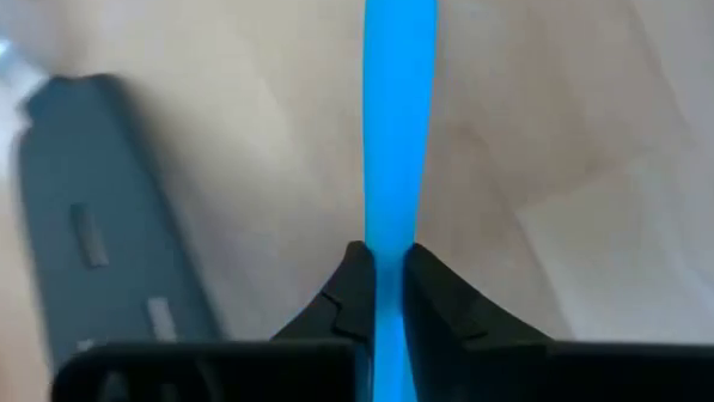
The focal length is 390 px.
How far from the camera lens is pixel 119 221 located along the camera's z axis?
120 mm

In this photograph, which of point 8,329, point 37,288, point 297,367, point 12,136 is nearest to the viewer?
point 297,367

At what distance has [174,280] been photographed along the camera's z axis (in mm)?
113

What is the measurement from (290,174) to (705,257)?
0.389 feet

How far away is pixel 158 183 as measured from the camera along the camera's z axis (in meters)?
0.122

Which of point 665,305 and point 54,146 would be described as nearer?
point 665,305

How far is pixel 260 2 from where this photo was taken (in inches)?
4.62

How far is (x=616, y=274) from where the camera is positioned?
10.9 cm

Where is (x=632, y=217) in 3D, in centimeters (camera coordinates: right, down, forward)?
(7.4, 0.4, 10.5)

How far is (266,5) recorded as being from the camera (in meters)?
0.117

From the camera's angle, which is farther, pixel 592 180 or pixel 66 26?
pixel 66 26

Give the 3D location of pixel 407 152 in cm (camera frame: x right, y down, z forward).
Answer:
(1.4, -1.3, 10.7)

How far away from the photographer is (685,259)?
0.104m

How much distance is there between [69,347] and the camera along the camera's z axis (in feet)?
0.392

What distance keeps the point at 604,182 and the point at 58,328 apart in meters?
0.168

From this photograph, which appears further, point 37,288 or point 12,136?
point 12,136

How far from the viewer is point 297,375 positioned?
34mm

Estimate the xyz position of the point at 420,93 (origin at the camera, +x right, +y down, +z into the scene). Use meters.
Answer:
(0.017, -0.029, 0.105)

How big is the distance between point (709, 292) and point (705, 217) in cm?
2.1

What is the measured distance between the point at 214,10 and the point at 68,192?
0.076m

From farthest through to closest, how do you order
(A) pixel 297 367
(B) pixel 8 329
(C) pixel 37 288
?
(B) pixel 8 329, (C) pixel 37 288, (A) pixel 297 367

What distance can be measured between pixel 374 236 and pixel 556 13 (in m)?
0.075

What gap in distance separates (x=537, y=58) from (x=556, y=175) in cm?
3.2
